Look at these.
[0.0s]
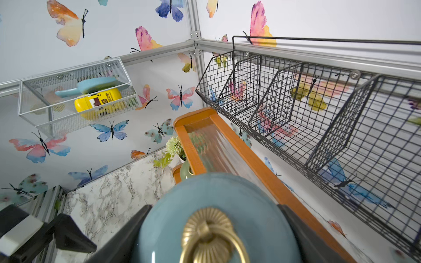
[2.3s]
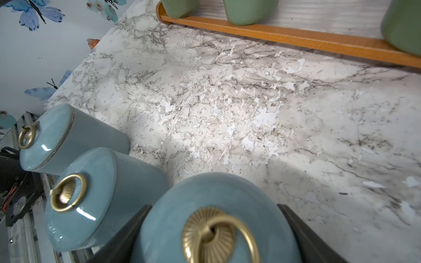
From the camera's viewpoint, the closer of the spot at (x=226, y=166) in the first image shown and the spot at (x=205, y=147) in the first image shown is the spot at (x=226, y=166) in the first image shown.
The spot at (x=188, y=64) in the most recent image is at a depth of 26.7 cm.
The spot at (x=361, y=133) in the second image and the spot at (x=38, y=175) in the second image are 50.7 cm apart.
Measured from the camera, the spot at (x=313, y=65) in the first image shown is 27.1 cm away.
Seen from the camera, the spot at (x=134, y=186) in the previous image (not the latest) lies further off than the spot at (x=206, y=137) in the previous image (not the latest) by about 28.4 cm.
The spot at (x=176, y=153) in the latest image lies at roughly 19.8 cm from the camera.
